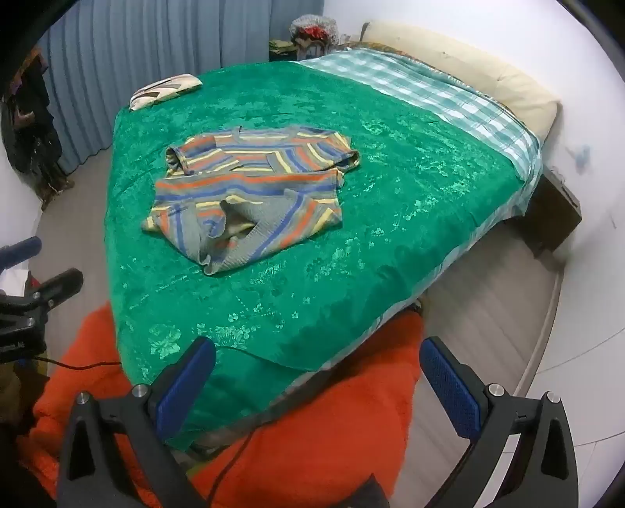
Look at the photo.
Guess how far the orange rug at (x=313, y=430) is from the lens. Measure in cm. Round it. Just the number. 25
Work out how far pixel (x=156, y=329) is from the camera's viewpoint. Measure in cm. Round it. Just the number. 23
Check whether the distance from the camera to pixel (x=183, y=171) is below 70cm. yes
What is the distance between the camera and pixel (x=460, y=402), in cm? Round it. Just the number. 7
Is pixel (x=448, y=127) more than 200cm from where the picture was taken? no
